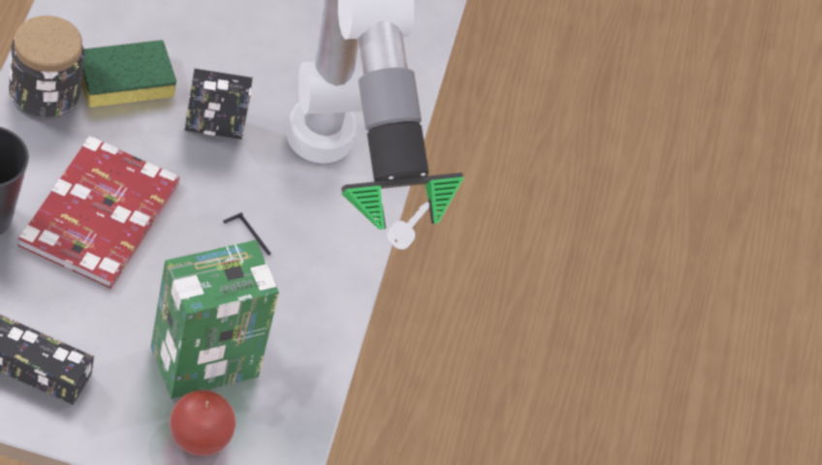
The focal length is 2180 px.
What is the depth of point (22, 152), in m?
2.392
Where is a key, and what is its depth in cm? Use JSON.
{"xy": [404, 230], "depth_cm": 224.2}
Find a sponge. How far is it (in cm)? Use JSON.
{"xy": [127, 74], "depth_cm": 258.1}
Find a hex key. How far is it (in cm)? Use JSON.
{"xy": [250, 229], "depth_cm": 251.1}
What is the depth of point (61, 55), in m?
2.491
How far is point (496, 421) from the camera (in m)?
3.423
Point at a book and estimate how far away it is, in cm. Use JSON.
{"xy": [99, 212], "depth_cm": 247.4}
